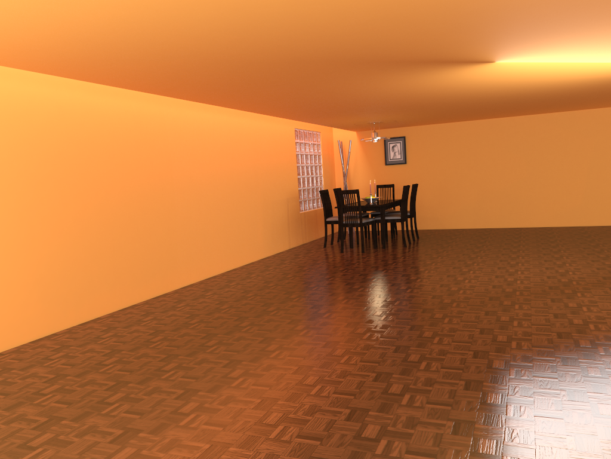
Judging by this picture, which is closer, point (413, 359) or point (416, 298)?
point (413, 359)

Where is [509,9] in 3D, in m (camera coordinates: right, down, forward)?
(0.97, -1.04, 2.51)

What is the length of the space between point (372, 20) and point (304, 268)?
356 centimetres

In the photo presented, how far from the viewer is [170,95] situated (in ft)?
14.0

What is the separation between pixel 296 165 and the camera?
7771 millimetres

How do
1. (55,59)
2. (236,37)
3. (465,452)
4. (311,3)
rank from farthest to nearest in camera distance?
(55,59) > (236,37) > (311,3) > (465,452)

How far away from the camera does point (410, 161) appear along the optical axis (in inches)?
347

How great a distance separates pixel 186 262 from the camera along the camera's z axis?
17.2 feet

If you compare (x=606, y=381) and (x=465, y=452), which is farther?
(x=606, y=381)

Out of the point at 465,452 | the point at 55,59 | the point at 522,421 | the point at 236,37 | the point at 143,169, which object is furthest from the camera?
the point at 143,169

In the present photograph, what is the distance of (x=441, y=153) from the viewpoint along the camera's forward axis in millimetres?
8596

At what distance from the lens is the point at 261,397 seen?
2423mm

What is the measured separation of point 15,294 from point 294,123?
5.01 meters

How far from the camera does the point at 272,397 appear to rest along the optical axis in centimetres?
241

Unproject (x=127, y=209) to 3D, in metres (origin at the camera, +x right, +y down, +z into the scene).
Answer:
(-1.51, -0.17, 4.48)

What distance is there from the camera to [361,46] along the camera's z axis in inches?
121

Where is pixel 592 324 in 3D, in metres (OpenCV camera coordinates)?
(1.72, 0.57, 3.17)

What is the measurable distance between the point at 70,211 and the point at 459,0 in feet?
9.93

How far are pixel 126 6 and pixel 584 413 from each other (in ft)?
7.98

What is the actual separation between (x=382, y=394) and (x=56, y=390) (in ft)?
5.34

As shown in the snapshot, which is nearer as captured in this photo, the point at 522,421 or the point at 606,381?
the point at 522,421

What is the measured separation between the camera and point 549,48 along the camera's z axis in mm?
3417

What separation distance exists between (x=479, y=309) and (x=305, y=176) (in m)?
4.83
